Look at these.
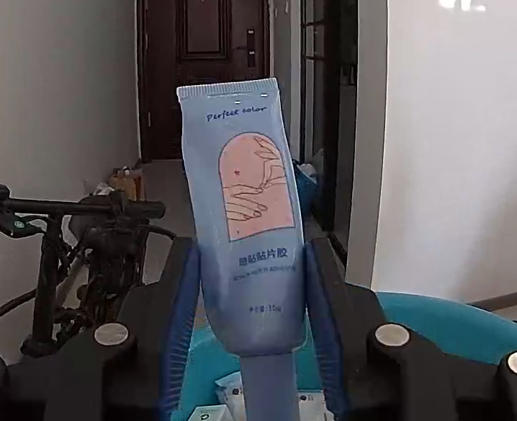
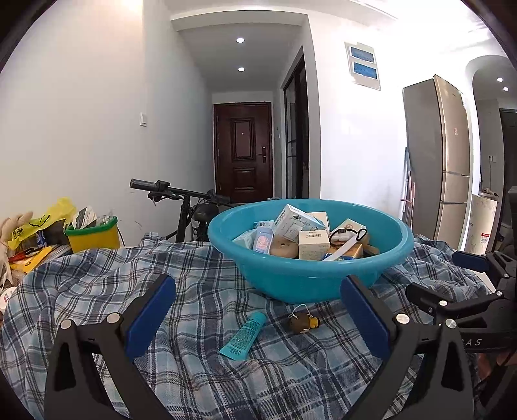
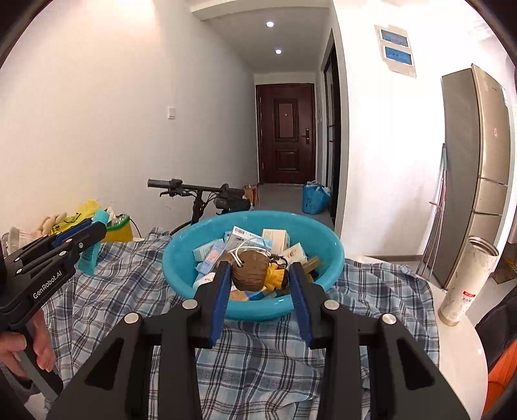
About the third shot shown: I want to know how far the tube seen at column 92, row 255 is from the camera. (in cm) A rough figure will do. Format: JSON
{"estimate_cm": 15}
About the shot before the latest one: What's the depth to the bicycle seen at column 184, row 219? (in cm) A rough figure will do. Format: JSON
{"estimate_cm": 77}
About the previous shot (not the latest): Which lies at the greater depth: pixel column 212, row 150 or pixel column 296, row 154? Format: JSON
{"estimate": "pixel column 212, row 150"}
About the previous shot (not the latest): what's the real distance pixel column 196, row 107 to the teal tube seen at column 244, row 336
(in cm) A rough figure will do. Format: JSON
{"estimate_cm": 290}
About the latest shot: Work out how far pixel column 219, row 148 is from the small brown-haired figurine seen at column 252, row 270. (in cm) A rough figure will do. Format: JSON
{"estimate_cm": 226}
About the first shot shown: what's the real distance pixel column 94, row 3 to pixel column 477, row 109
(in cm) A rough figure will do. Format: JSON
{"estimate_cm": 214}
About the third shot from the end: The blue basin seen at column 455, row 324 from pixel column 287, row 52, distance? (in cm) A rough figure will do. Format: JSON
{"estimate_cm": 315}
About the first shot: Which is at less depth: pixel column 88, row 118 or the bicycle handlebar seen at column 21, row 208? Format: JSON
{"estimate": "bicycle handlebar seen at column 21, row 208"}
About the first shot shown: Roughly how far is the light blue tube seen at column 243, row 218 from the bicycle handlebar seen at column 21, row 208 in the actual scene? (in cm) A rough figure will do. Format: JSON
{"estimate_cm": 59}
